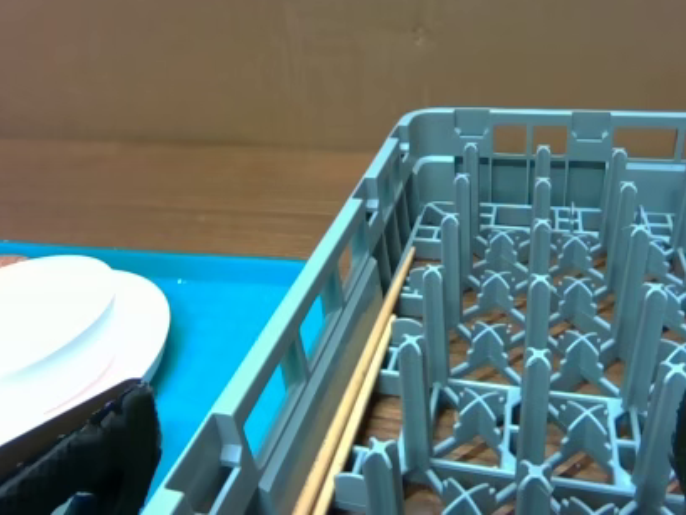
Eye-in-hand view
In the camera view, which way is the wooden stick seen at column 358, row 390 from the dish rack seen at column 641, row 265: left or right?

left

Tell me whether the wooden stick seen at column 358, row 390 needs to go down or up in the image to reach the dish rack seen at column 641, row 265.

up

